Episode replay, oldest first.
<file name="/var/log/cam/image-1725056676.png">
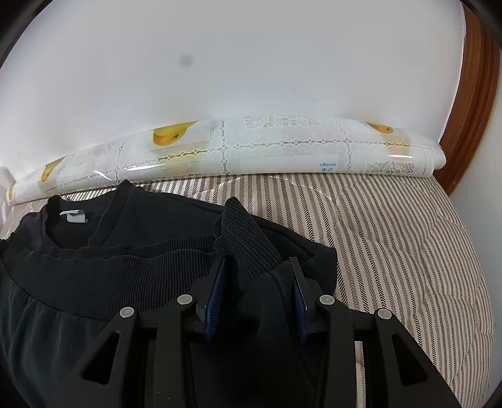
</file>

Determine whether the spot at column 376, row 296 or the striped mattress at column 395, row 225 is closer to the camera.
the spot at column 376, row 296
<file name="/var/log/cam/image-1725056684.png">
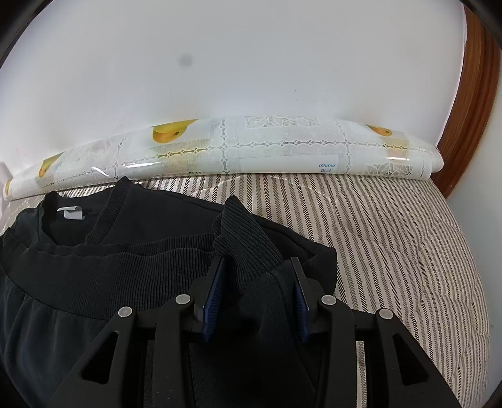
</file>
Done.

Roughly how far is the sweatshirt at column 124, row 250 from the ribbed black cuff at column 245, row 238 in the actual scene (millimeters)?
about 99 millimetres
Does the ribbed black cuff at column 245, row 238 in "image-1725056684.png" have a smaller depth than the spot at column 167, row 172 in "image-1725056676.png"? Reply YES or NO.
YES
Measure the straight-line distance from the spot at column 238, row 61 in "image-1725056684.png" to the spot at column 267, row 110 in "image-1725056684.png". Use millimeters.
about 65 millimetres
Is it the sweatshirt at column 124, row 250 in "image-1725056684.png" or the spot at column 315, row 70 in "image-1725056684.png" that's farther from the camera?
the spot at column 315, row 70 in "image-1725056684.png"
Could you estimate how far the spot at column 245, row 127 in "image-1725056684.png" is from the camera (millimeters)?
about 193 millimetres
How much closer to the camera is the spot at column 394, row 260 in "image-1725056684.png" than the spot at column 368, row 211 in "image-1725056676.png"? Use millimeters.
34 millimetres
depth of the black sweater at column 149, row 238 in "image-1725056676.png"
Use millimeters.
about 143 millimetres
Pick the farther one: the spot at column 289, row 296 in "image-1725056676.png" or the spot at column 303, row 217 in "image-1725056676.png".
the spot at column 303, row 217 in "image-1725056676.png"
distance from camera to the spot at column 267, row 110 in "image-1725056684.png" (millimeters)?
about 200 millimetres
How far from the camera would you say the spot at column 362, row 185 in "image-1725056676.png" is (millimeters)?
about 194 millimetres
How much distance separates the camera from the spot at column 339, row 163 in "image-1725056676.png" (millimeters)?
about 188 millimetres
